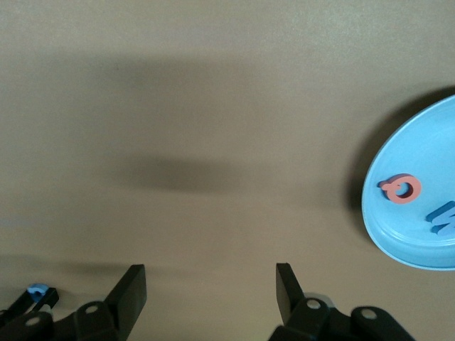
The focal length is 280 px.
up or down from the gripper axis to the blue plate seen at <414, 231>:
down
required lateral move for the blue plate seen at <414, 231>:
right
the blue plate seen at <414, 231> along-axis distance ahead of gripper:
13.9 centimetres
